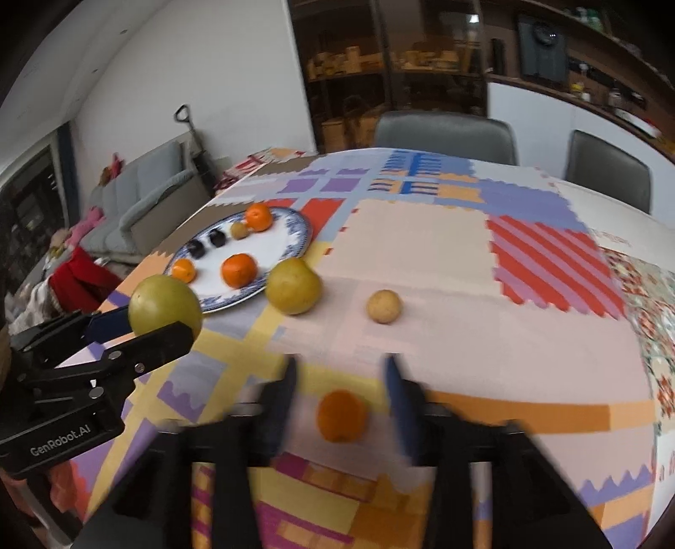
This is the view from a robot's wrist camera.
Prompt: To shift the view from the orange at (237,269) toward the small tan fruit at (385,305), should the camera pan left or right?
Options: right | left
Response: right

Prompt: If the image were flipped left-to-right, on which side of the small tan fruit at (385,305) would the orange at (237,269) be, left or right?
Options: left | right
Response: right

